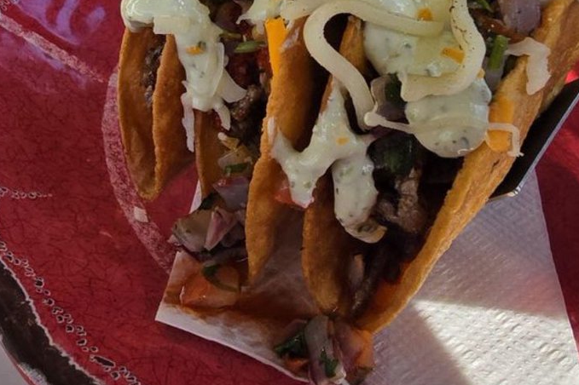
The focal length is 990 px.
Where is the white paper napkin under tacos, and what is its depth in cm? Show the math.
Position in the image: (469, 325)
Endpoints: (162, 322), (567, 318)
Apparent span = sqrt((567 - 162)^2 + (322 - 318)^2) = 405 px
Real span: about 12.8 cm
Depth = focal length * real span / apparent span = 990 * 12.8 / 405 = 31.3 cm
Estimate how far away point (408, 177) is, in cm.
29.5
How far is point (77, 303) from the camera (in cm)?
29.8
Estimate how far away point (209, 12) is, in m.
0.316
